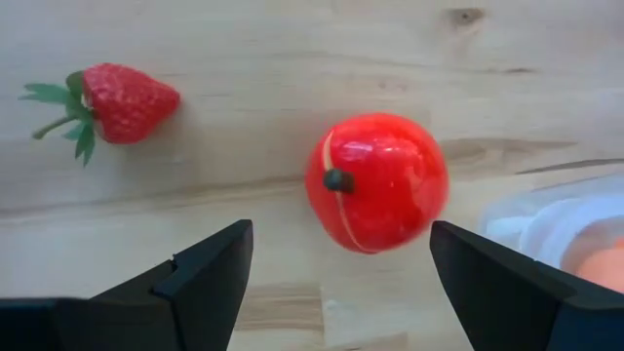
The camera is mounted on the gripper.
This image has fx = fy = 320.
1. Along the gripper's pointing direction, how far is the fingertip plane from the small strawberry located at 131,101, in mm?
26 mm from the fingertips.
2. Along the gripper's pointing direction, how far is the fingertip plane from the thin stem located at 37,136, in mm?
42 mm from the fingertips.
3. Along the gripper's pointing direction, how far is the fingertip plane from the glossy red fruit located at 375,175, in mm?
12 mm from the fingertips.
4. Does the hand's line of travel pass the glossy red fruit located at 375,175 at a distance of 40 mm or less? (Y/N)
Y
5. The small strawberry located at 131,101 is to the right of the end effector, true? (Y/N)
N
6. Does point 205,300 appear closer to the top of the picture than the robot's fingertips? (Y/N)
N.
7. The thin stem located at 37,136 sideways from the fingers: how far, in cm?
Should be 13.5 cm to the left.
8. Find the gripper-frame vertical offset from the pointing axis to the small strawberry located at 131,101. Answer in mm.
Move the gripper 42 mm up.
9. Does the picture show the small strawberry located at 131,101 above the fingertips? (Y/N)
Y.
